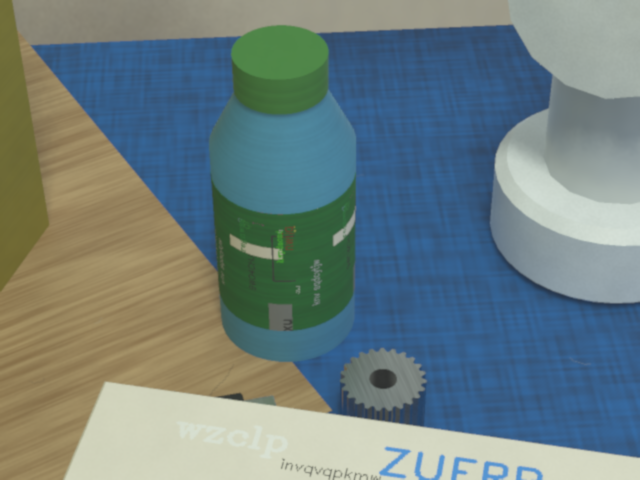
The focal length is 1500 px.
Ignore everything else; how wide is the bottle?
1.8 inches
